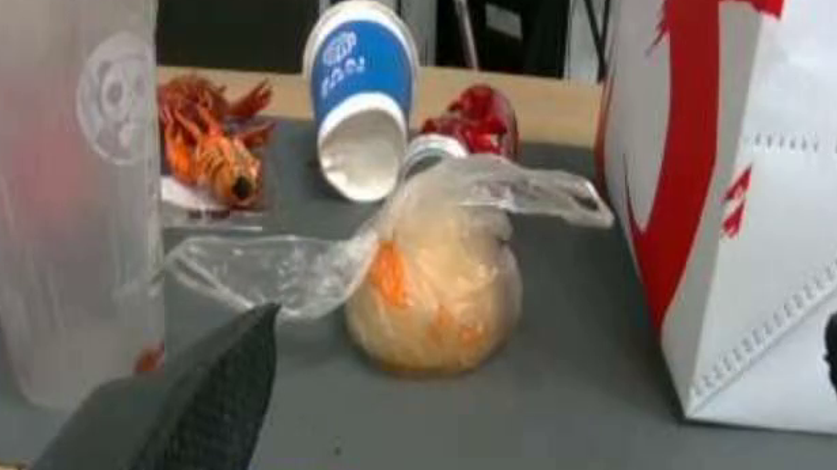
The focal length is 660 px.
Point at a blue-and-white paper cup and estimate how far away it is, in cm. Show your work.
Position in the image: (362, 55)
Edges: (311, 100), (412, 100)
Apparent span = 412 − 311 = 101 px
True span ≈ 7.2 cm
Depth = focal length × true span ÷ apparent span = 660 × 7.2 ÷ 101 = 47.0 cm
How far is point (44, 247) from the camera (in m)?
0.244
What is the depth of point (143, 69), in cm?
25.4
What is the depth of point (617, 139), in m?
0.407
